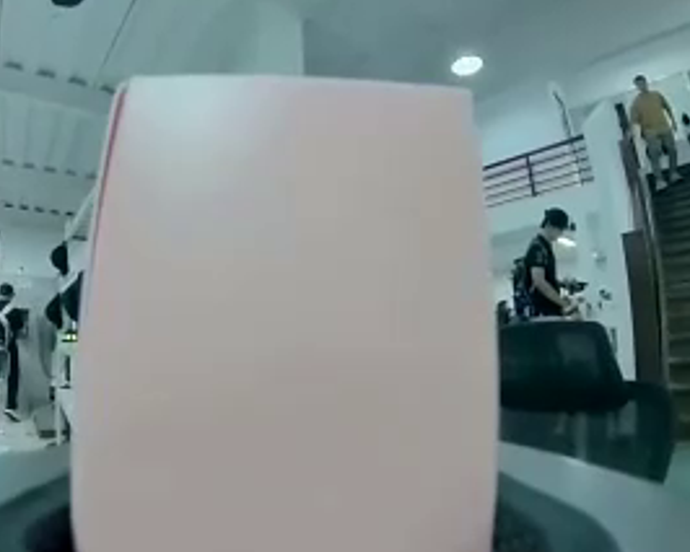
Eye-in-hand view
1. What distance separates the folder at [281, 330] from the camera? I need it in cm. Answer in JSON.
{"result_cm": 7.1}
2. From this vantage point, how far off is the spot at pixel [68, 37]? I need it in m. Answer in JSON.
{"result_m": 1.743}
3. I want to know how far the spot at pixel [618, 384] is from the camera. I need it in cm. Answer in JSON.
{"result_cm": 64.2}
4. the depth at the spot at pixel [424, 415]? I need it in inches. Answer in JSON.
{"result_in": 3.0}
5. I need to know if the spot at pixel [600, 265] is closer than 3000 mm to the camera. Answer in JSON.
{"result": false}
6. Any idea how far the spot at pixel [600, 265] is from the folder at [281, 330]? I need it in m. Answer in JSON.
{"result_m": 6.811}
